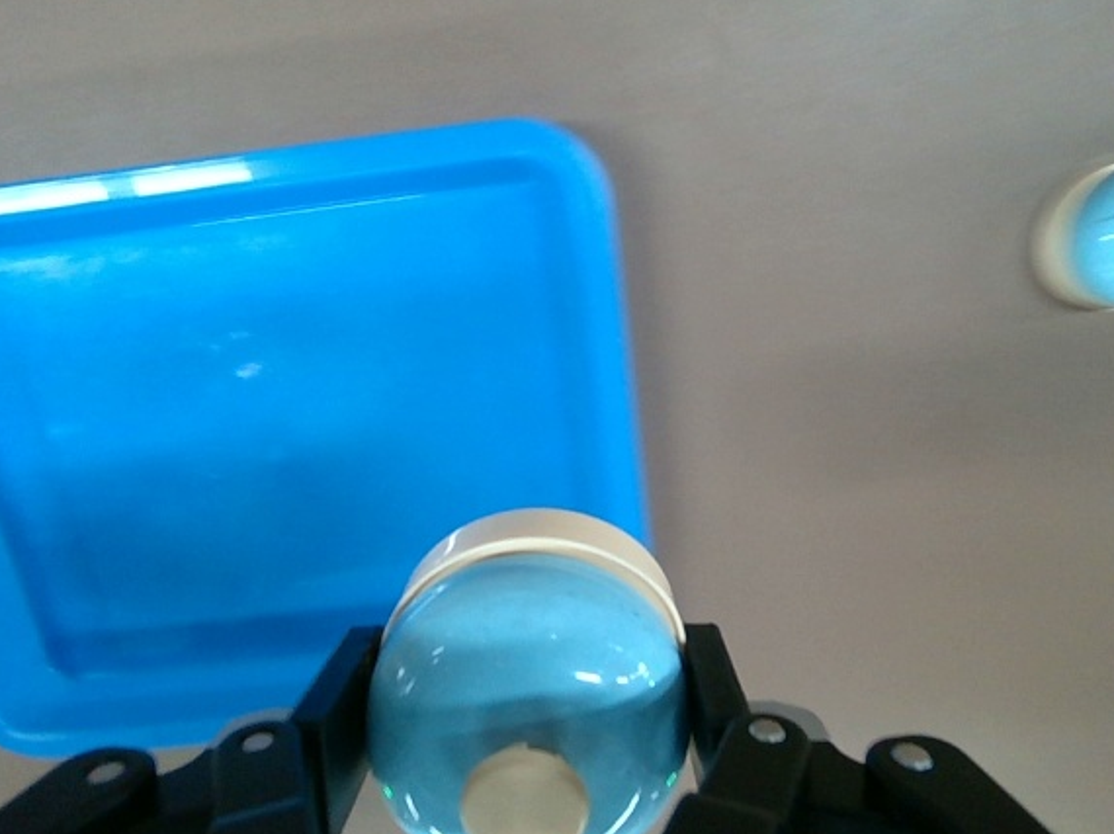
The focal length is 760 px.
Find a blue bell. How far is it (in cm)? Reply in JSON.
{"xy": [528, 692], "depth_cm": 12.2}
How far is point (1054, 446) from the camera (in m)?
0.353
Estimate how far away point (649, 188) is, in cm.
32.1
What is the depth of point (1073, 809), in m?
0.407
